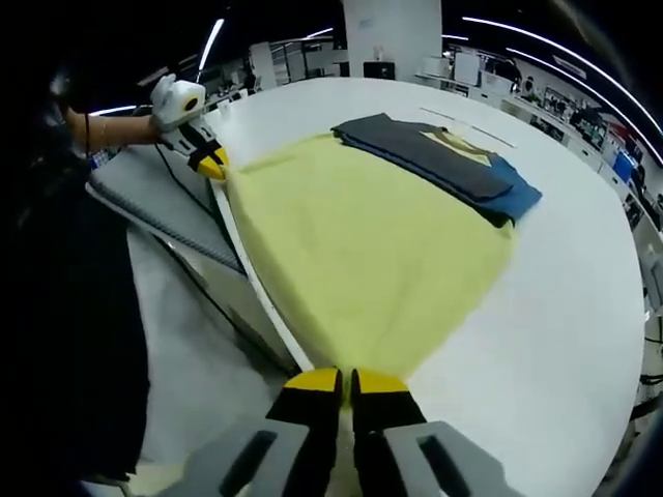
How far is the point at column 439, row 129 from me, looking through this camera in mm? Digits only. 324
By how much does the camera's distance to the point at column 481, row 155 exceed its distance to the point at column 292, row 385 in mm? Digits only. 181
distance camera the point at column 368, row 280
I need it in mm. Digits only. 160
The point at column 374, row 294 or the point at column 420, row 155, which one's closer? point at column 374, row 294
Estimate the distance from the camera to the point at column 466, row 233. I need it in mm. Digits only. 179
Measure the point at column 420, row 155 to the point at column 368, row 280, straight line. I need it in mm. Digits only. 215
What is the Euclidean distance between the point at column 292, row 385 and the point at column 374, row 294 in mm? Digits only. 86
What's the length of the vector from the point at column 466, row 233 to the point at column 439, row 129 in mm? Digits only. 277
